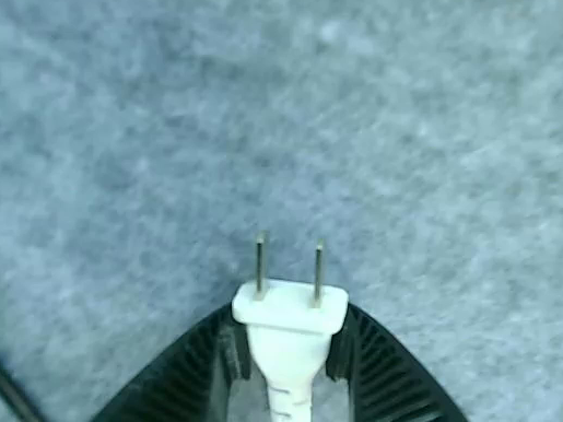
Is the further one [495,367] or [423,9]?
[495,367]

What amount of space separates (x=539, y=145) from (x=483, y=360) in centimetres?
5.5

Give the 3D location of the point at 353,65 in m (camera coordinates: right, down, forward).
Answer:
(0.015, -0.030, 0.102)

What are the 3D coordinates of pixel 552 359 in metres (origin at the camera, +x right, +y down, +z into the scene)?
(0.070, 0.038, 0.122)

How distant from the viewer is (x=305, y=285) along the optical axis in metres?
0.11

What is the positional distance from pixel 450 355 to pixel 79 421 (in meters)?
0.09

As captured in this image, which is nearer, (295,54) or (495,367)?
(295,54)

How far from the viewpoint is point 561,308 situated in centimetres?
11.9

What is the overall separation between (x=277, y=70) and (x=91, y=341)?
0.08 meters

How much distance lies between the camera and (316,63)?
102 millimetres

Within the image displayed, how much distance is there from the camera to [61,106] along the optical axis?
0.339ft

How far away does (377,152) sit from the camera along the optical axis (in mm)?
107

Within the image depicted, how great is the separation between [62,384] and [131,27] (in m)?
0.08

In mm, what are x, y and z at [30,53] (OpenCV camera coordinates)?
(-49, -31, 100)

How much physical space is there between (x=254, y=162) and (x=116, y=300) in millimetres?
45

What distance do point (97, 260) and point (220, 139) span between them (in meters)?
0.04

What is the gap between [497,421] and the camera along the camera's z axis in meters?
0.13

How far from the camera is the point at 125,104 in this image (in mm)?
103

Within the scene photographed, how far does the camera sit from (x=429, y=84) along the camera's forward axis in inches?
4.09

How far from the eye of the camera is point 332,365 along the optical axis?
0.11 m
